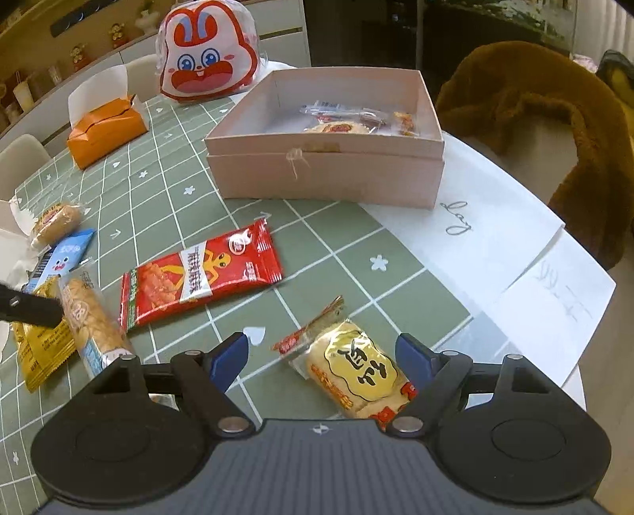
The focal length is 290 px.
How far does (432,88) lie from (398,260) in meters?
2.314

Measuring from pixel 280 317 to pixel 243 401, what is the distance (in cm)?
6.0

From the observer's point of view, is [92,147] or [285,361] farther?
[92,147]

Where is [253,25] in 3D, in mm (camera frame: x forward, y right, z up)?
(397, -123, 445)

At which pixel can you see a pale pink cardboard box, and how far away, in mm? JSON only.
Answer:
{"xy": [325, 174], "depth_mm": 230}

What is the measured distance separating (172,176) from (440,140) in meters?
0.295

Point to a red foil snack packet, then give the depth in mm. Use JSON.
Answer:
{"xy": [202, 277], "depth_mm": 204}

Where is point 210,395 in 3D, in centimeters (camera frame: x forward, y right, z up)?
(6.6, -2.7, -3.2)

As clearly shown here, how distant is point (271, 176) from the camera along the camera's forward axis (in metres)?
0.240

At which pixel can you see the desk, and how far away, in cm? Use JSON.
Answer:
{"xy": [337, 253], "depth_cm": 21.8}

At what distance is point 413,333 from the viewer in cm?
17.6

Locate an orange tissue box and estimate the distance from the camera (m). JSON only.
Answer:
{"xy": [105, 132], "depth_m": 0.377}

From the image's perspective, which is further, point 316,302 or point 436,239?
point 436,239

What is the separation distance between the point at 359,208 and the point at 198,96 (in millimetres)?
437

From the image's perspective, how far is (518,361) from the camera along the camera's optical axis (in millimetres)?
77

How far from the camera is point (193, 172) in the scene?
31.2 centimetres

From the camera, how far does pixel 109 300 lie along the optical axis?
214 mm

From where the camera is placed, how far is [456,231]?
0.723 feet

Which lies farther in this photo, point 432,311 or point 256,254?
point 256,254

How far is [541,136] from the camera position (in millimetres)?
404

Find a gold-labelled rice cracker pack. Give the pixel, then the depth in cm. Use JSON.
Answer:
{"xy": [356, 372], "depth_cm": 14.5}

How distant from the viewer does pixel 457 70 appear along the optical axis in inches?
20.04
